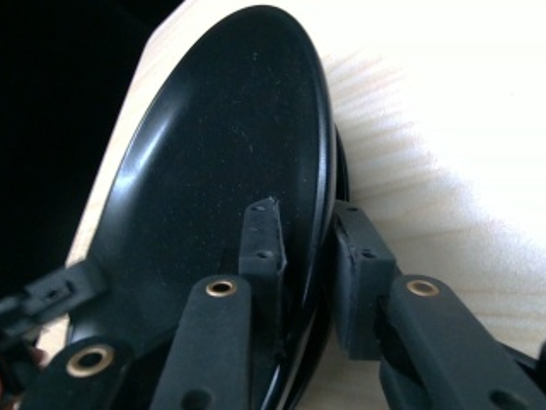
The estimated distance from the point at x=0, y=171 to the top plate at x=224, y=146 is 119.6 cm.
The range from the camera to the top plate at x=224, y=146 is 18.8 cm.
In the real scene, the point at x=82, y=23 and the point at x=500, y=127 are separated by 153.9 cm, point to point.
